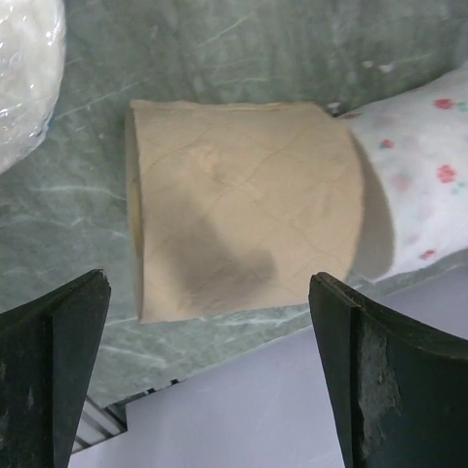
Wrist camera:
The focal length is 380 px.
For a robot that picked up the white printed roll at pixel (450, 175), which way would it carry it to reach the tan roll at pixel (241, 209), left or right in the frame?
=> left
So if the arm pushes the gripper 9cm forward, do the fingertips end up past the white printed roll at pixel (450, 175) or not?
=> yes
